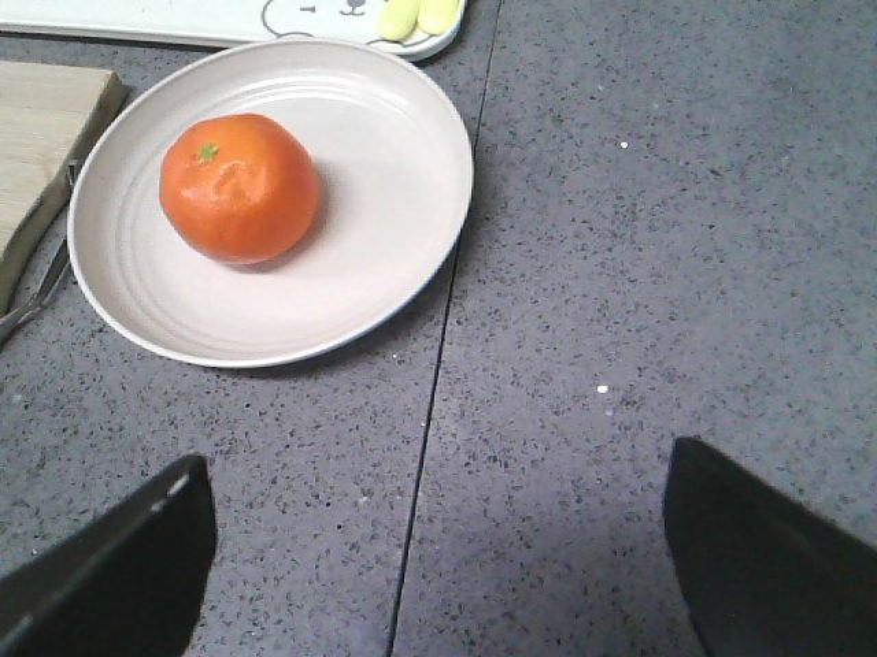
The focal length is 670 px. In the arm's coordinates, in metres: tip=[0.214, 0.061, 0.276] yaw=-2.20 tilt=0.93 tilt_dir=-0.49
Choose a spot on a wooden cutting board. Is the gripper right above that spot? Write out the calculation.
Wooden cutting board: pixel (56, 108)
Spot straight below the gripper: (528, 618)
Offset right in the image ≈ -0.239 m
Offset up in the image ≈ 0.276 m
Image right, in the arm's axes = (cos(yaw), sin(yaw)) = (cos(-2.20), sin(-2.20)) = (-0.589, -0.808)
Image up, in the arm's axes = (-sin(yaw), cos(yaw)) = (0.808, -0.589)
Move = offset right × image right + offset up × image up = -0.239 × (-0.589, -0.808) + 0.276 × (0.808, -0.589) = (0.364, 0.031) m
Target = tip + move = (0.214, 0.061) + (0.364, 0.031) = (0.578, 0.092) m
Distance to move = √(0.364² + 0.031²) = 0.365 m
Lined up (within 0.02 m)? 0.365 ≥ 0.02, so no
